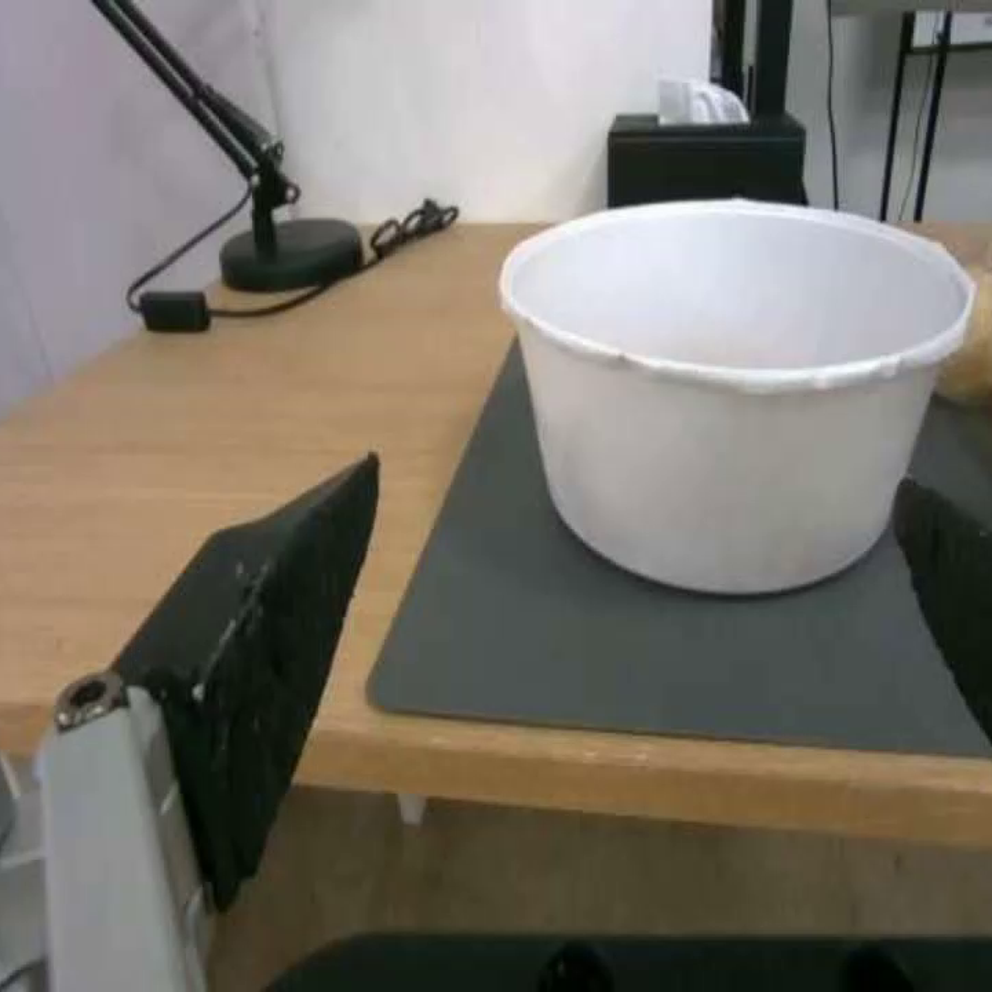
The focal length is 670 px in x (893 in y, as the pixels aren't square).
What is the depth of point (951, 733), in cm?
24.4
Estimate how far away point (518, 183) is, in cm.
82.3
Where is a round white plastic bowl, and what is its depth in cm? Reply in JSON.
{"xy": [735, 401], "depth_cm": 24.5}
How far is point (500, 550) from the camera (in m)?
0.333
